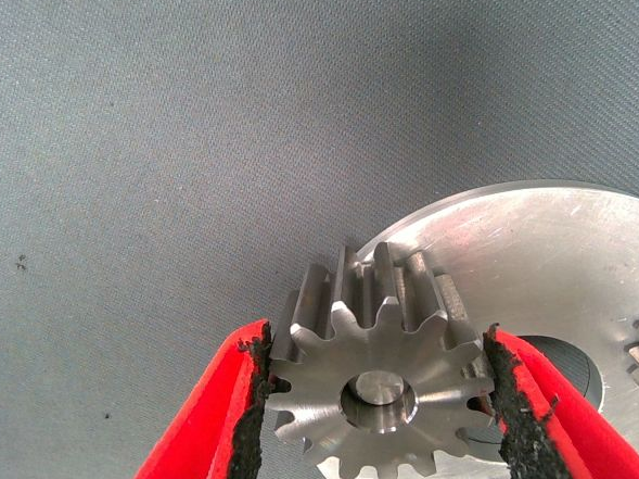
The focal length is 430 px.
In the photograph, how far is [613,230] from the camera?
0.104 meters

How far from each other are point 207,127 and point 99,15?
0.034 metres

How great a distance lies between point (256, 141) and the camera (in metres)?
0.108

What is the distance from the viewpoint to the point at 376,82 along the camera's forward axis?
10.1 centimetres

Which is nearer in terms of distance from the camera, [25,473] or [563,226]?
[563,226]

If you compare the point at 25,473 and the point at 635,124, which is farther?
the point at 25,473

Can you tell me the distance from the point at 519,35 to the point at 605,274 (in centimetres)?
6.5

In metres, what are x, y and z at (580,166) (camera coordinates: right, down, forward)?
(0.067, -0.019, 0.105)

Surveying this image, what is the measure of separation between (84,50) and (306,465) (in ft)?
0.477

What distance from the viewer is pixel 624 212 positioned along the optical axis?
0.335 feet

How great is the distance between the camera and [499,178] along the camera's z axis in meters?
0.108

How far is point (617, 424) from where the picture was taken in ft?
0.419

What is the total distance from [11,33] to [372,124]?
0.089m

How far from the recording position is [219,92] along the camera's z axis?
104 millimetres

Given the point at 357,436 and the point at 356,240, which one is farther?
the point at 356,240

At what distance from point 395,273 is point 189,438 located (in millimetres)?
55

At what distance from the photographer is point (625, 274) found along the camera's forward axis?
108mm

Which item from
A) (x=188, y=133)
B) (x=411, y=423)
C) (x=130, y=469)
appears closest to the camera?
(x=411, y=423)

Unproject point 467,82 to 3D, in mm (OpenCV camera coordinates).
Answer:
(35, -38, 100)

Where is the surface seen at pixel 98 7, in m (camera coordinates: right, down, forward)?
(-0.051, -0.054, 0.099)

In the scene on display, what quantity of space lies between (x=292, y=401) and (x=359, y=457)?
0.020 meters

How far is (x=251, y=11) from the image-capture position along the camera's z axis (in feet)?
0.319

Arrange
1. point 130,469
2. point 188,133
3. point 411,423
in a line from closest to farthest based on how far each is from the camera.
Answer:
point 411,423, point 188,133, point 130,469
